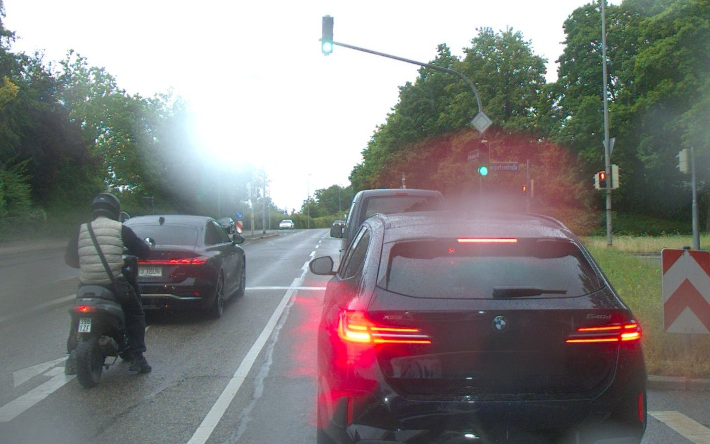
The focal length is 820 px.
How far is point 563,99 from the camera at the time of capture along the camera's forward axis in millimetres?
52190

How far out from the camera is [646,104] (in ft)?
142

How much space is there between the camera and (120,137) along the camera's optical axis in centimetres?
6916

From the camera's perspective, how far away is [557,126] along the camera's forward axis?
49711 millimetres

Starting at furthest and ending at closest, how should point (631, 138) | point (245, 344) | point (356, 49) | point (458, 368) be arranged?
point (631, 138), point (356, 49), point (245, 344), point (458, 368)

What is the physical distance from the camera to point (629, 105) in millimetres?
45306

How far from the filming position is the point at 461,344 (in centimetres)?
404

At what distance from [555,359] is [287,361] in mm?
4776

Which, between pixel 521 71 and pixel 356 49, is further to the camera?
pixel 521 71

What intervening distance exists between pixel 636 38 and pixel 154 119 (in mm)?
41579

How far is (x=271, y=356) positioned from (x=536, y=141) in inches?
2001

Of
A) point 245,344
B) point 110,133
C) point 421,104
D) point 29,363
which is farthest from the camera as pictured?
point 110,133

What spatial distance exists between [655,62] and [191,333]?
125 ft

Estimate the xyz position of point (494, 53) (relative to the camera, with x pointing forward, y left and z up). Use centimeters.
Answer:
(6065, -1042, 1198)

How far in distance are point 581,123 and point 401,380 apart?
4658cm

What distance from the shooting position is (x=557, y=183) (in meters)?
49.3

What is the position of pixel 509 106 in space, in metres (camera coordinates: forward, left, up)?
(60.53, -11.53, 8.20)

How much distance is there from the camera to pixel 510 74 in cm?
6037

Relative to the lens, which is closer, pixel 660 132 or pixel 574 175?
pixel 660 132

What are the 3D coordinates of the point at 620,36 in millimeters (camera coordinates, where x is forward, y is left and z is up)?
(48572, -15917, 10629)

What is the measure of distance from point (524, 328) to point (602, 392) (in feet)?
1.62

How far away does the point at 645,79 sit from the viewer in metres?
45.0

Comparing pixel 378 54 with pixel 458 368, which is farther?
pixel 378 54
